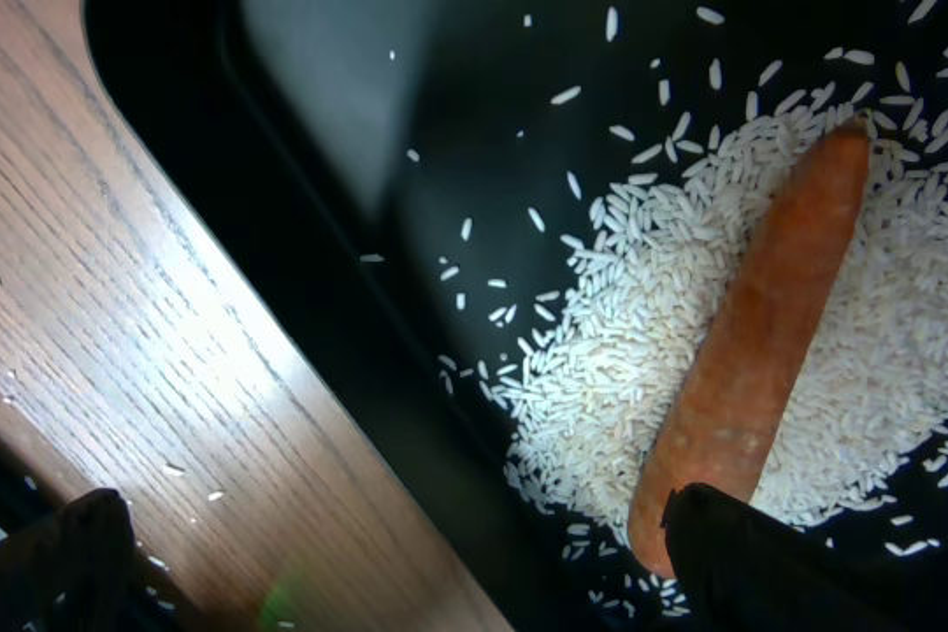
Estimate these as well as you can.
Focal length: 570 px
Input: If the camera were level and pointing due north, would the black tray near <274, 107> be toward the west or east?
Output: west
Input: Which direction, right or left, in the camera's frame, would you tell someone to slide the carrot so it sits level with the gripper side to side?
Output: left
